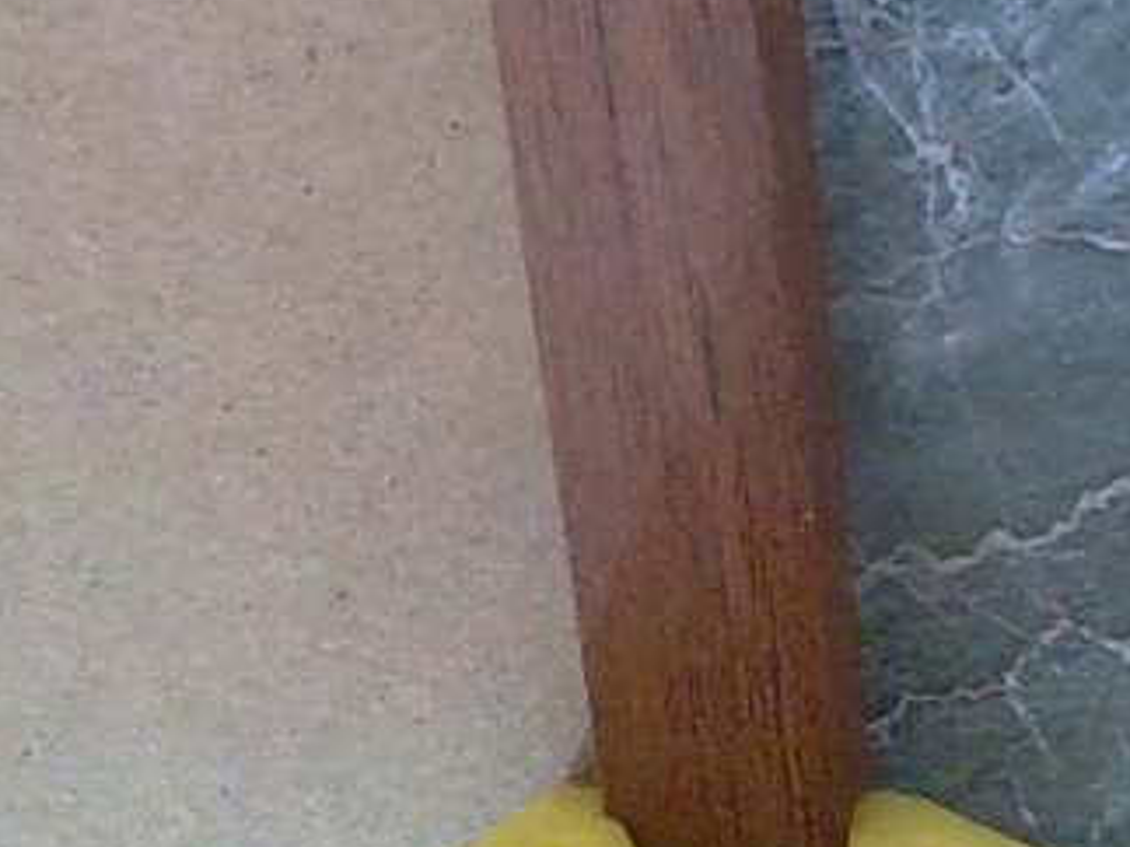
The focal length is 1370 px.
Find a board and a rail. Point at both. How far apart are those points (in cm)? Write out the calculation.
Board: pixel (50, 225), depth ≈ 9.8 cm
Rail: pixel (645, 155), depth ≈ 8.0 cm
Gap across the image ≈ 4.5 cm
Depth gap = 9.8 − 8.0 = 1.8 cm
Distance = √(gap across the image² + depth gap²) = √(4.5² + 1.8²) = 4.8 cm
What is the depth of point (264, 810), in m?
0.108
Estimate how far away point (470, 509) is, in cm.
9.9
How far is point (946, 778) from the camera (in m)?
0.098
